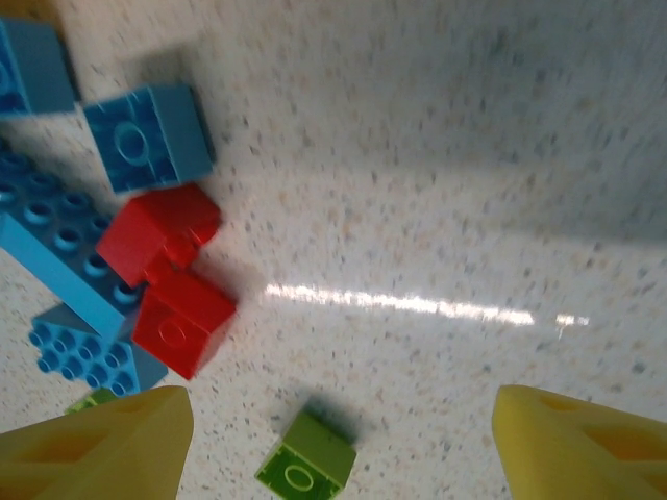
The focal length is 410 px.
If a tool must reach the blue square brick seen at (146, 135) from the side facing the small lime square brick seen at (307, 464), is that left or right, from the camera's view? Answer: Right.
Want the long blue brick seen at (52, 260) farther from the image centre? Push it from which side, right or left? Answer: Right.
If this photo were printed on thin paper and viewed through the back against a light, would the small lime square brick seen at (307, 464) appear to the right or left of the blue square brick seen at (146, 135)? Answer: Left.
To get rid of the long blue brick seen at (52, 260) with a single half-width crop, which side should I cut away, right or left? Answer: Left.
